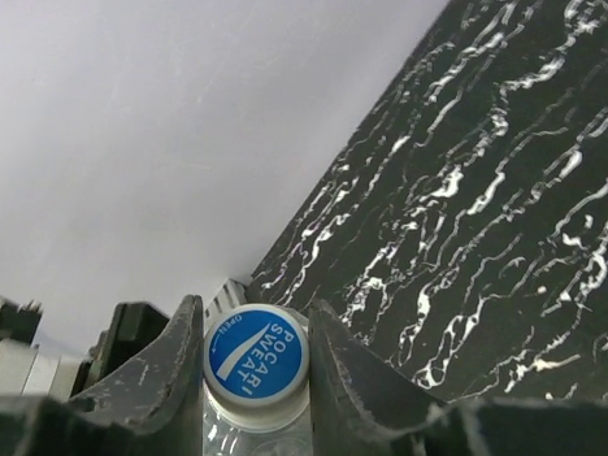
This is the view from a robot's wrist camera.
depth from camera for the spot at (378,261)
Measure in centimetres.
61.3 cm, roughly.
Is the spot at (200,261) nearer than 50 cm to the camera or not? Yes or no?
no
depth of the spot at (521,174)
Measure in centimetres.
It's 51.3 cm away.
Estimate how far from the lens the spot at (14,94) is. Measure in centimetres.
The depth is 64.4 cm.
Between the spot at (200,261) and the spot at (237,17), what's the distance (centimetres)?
Roughly 38.2 cm.
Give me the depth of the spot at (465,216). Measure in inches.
21.3 in, roughly.
